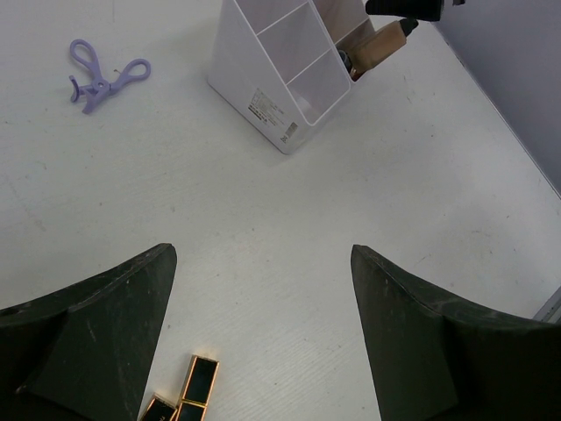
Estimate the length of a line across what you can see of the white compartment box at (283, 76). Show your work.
Physical size ≈ 16.9 cm
Edges: (209, 76), (349, 76)
Size in the image = 349 − 209 = 140 px
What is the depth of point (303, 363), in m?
0.35
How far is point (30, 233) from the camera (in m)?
0.31
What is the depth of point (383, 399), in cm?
10.7
